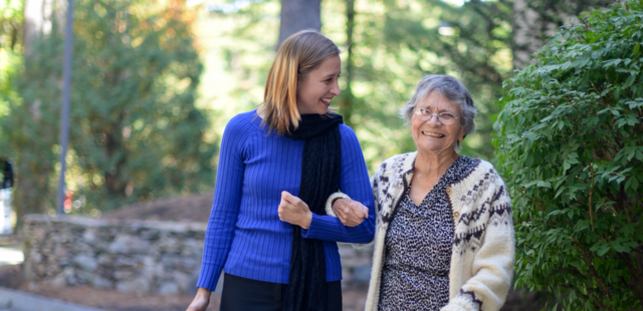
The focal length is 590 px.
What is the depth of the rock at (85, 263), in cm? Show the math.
Endpoints: (74, 257), (97, 267)
Physical size ≈ 34.5 cm
Size in the image = sqrt((97 - 74)^2 + (267 - 257)^2) = 25 px
Distance = focal length * physical size / size in the image = 590 * 34.5 / 25 = 814.2 cm
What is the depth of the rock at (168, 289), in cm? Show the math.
Endpoints: (158, 288), (178, 288)
Physical size ≈ 26.3 cm
Size in the image = 178 - 158 = 20 px
Distance = focal length * physical size / size in the image = 590 * 26.3 / 20 = 775.9 cm
